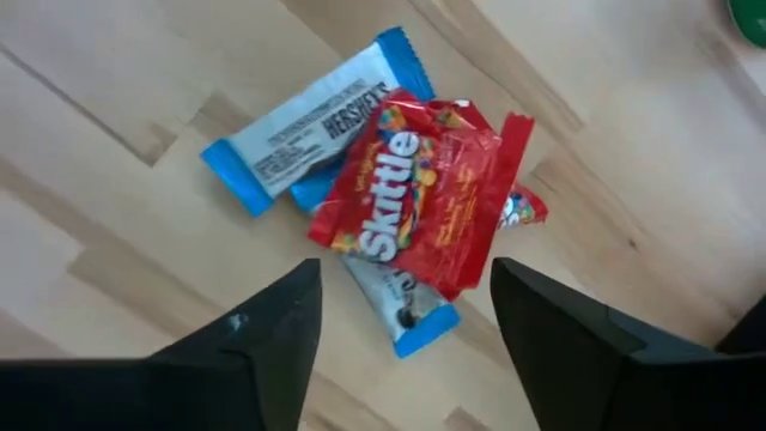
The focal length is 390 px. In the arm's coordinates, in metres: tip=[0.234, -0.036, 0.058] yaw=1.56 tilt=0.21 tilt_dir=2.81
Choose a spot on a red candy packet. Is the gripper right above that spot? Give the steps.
Red candy packet: at (408, 214)
Spot straight below the gripper: (402, 244)
Offset right in the picture ≈ 0.002 m
Offset up in the picture ≈ 0.011 m
Picture right, in the arm's axes = (cos(yaw), sin(yaw)) = (cos(1.56), sin(1.56)) = (0.011, 1.000)
Picture up, in the arm's axes = (-sin(yaw), cos(yaw)) = (-1.000, 0.011)
Move = offset right · picture right + offset up · picture up = 0.002 · (0.011, 1.000) + 0.011 · (-1.000, 0.011) = (-0.011, 0.002) m
Target = tip + move = (0.234, -0.036) + (-0.011, 0.002) = (0.223, -0.034) m
Distance to move = √((-0.011)² + 0.002²) = 0.011 m
Lined up (within 0.02 m)? 0.011 < 0.02, so yes
